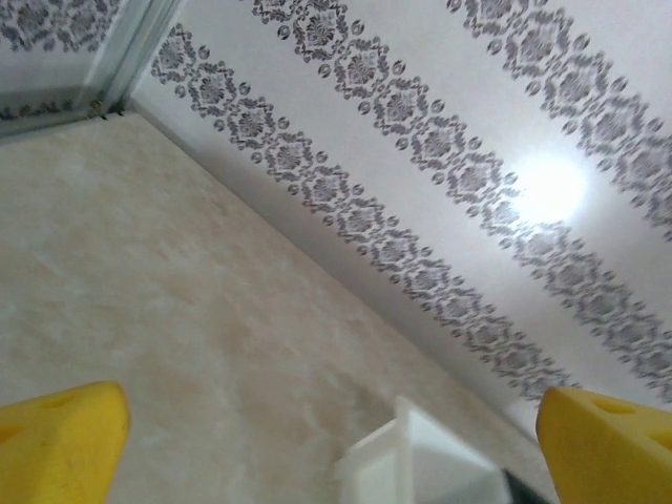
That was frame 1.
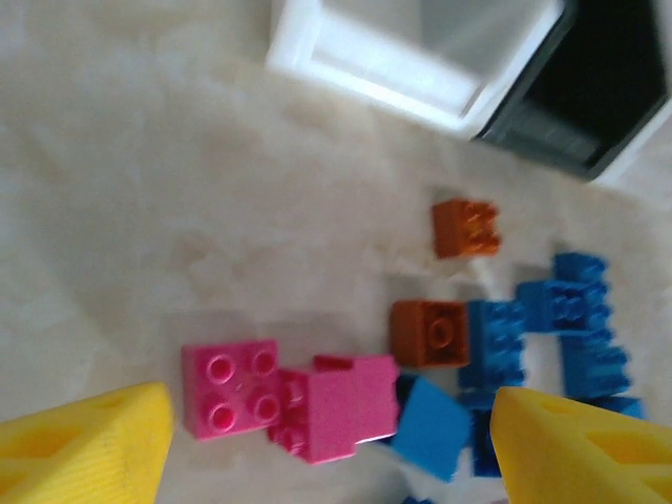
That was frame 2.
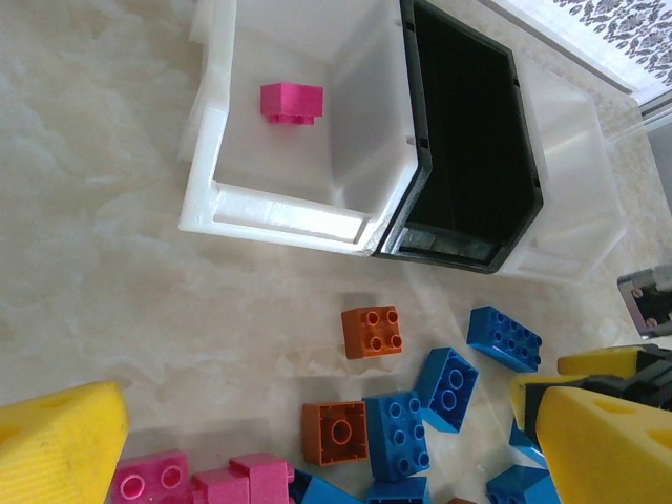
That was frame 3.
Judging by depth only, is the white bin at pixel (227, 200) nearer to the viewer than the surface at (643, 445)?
Nope

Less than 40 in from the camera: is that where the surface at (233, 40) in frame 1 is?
Yep

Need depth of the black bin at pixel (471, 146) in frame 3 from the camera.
About 13.8 in

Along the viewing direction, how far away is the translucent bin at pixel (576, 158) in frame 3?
About 15.5 in

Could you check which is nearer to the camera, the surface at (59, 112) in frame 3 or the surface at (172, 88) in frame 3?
The surface at (59, 112) in frame 3

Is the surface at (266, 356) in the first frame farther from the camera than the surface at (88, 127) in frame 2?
Yep

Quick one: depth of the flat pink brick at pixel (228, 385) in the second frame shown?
About 5.6 in

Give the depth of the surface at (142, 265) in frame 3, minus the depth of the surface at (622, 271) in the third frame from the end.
-10.6 in

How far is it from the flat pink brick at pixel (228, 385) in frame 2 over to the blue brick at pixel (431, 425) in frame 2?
About 3.5 in

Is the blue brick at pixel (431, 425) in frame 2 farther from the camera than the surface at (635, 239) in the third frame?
Nope

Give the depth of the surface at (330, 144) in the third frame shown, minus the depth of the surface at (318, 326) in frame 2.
4.8 in

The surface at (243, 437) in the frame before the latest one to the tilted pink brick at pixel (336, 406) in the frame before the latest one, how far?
About 1.7 in

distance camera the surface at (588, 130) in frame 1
About 17.0 in

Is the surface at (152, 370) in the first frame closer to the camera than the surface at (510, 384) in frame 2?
Nope

